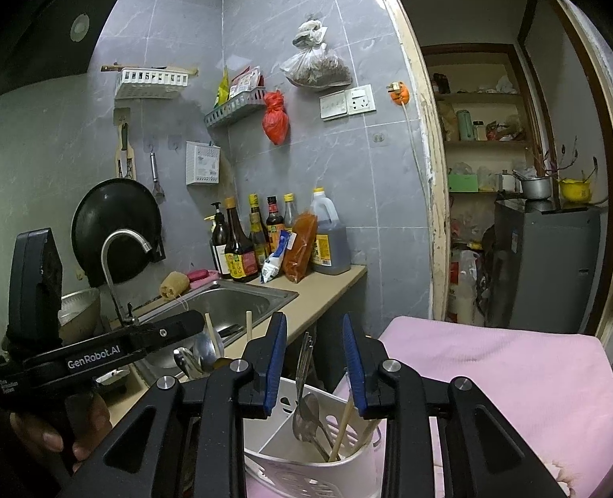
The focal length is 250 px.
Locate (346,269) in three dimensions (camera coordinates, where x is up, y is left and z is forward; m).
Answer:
(-0.059, -0.116, 0.702)

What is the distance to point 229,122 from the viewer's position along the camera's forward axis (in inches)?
32.62

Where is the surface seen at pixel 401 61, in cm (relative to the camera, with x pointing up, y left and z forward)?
(51.8, -25.5, 48.7)

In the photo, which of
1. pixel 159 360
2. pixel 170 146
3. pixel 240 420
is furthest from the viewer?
pixel 170 146

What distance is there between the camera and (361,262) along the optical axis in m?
0.734

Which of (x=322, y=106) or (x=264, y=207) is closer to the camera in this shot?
(x=322, y=106)

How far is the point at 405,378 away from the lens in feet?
0.226

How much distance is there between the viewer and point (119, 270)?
56.5cm

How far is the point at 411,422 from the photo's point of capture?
50 mm

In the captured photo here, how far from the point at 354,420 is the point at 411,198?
0.586 meters

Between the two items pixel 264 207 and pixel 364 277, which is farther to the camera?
pixel 264 207

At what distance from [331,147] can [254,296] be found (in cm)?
48.1

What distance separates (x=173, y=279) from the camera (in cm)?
67.8

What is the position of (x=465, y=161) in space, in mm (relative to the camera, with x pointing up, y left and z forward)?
(670, -1184, 1469)

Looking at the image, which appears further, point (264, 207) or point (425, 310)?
point (264, 207)

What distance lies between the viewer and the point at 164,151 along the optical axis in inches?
26.89

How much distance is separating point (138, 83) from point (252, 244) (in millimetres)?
645

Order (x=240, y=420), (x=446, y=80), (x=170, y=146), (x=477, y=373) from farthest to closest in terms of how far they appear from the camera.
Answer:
(x=446, y=80), (x=170, y=146), (x=477, y=373), (x=240, y=420)

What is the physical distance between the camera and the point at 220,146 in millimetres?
875

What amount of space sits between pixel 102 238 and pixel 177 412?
0.667 meters

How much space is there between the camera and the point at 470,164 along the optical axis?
1.455m

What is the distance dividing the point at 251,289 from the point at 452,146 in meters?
1.736

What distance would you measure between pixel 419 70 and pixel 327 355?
1.018 metres
